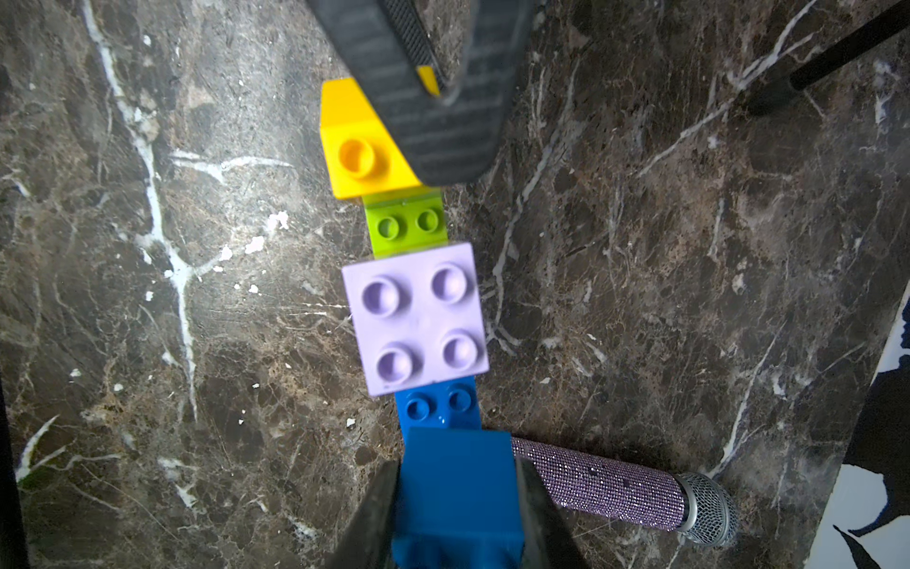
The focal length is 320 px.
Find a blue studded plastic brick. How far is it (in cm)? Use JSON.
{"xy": [441, 406], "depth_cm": 9.8}
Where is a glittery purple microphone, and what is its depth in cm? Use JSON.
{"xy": [611, 489], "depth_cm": 24.2}
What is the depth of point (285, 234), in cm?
21.7
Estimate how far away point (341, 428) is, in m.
0.249
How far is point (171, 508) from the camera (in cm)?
24.5
